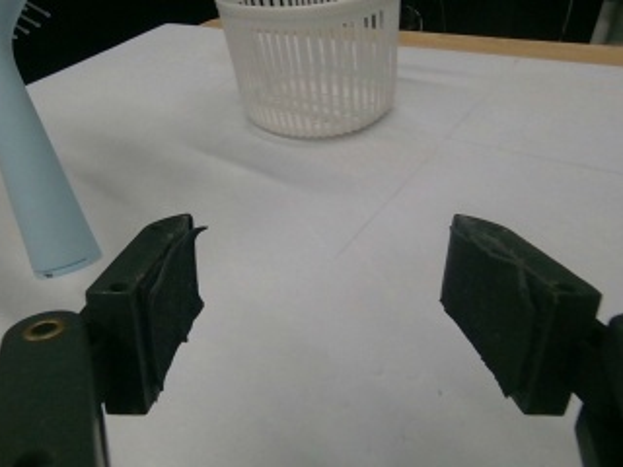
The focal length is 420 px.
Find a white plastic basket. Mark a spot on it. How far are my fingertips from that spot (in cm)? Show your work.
Where the fingertips would meet: pixel (321, 257), depth ≈ 11.2 cm
White plastic basket: pixel (312, 47), depth ≈ 26.1 cm
Forward = object depth − fingertip depth = 26.1 − 11.2 = 14.9 cm
Right of the fingertips ≈ 0.7 cm
Down from the fingertips ≈ -12.1 cm
Total distance = √(forward² + right² + down²) = √(14.9² + 0.7² + (-12.1)²) = 19.2 cm
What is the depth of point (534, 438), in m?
0.14
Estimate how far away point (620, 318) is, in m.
0.07
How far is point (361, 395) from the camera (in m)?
0.17
